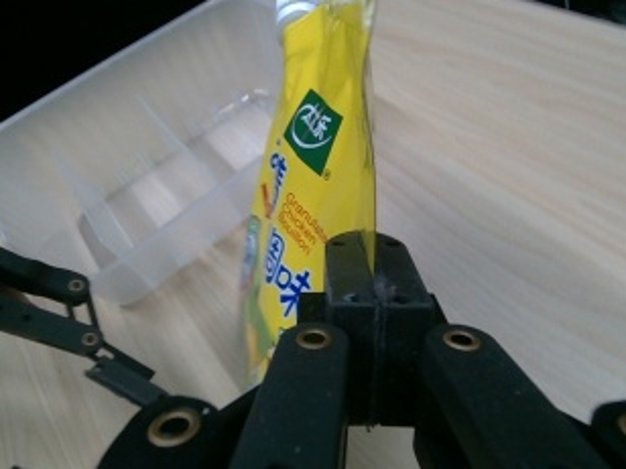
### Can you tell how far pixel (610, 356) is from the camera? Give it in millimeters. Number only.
222

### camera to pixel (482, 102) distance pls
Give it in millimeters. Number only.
349

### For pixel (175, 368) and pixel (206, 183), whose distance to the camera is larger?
pixel (206, 183)

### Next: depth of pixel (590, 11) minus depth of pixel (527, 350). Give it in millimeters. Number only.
1181

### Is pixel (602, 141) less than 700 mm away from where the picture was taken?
yes

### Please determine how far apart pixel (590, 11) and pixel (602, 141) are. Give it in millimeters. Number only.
1473

